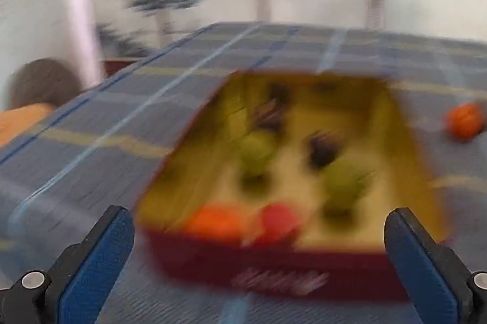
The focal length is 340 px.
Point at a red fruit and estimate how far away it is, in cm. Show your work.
Position in the image: (278, 219)
Opposite edges: (259, 222), (300, 230)
Span in the image = √((300 - 259)² + (230 - 222)²) = 42 px
True span ≈ 2.5 cm
Distance from the camera = focal length × true span / span in the image = 340 × 2.5 / 42 = 20.2 cm
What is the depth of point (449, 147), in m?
0.30
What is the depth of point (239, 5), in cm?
134.5
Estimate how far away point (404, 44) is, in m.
0.63
